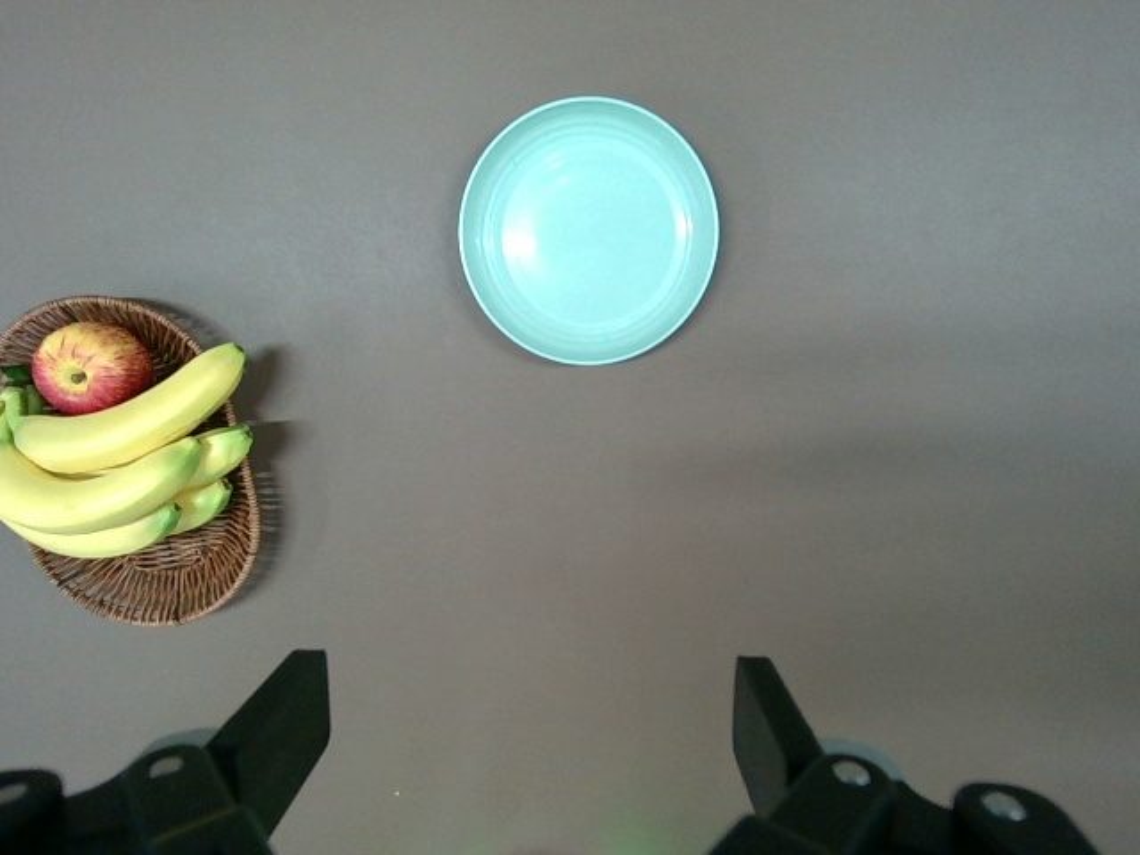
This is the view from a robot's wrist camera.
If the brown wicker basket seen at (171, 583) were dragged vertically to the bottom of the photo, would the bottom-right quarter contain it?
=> no
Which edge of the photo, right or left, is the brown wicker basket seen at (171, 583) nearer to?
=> left
